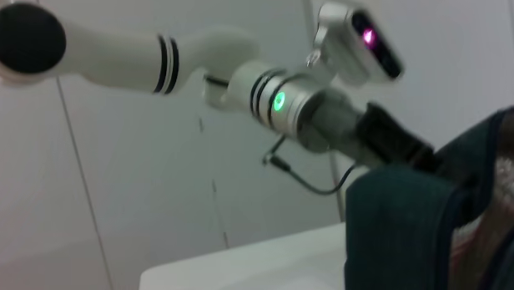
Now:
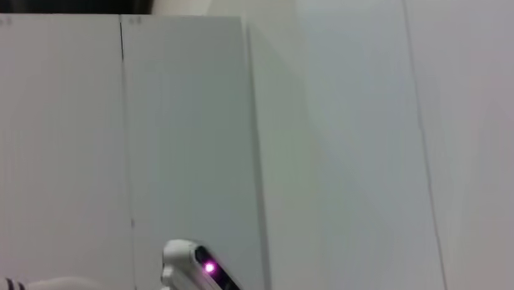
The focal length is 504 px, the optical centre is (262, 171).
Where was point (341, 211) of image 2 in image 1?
[403, 7]
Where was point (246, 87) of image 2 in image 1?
out of view
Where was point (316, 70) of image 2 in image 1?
out of view
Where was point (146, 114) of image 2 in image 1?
out of view
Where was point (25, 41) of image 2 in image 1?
out of view
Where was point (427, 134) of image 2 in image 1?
out of view
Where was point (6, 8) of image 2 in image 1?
out of view
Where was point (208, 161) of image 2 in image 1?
out of view
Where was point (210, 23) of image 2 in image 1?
out of view
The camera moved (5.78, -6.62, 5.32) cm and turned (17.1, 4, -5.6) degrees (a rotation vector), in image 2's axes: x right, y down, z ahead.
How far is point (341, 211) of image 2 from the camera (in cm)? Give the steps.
Match in image 1: (403, 7)
Lens distortion: small
With the camera's turn undone = (403, 7) rotated by (-17.1, -4, 5.6) degrees = (367, 176)
Shift in y = 176 - 211 = -35 px
Pixels from centre = 176 - 171 = 5 px
Depth = (focal length * move down - pixels from centre * move ahead) / shift = (504 * (-6.62) - 5 * 5.32) / (-35) = (-3336.48 - 26.6) / (-35) = -3363.08 / (-35) = 96.1 cm
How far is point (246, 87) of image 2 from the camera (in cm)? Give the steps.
Match in image 1: out of view, so can't triangulate
Depth by eye ≈ 160.7 cm
